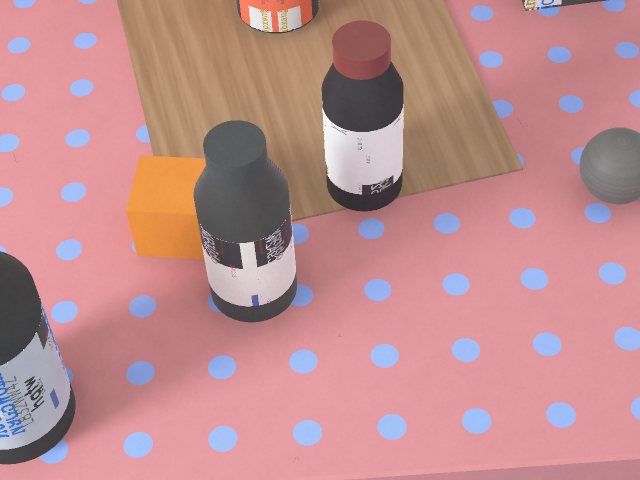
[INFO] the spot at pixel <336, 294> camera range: 70.7 centimetres.
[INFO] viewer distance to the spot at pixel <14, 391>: 60.6 centimetres.
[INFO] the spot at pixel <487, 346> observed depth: 68.3 centimetres.
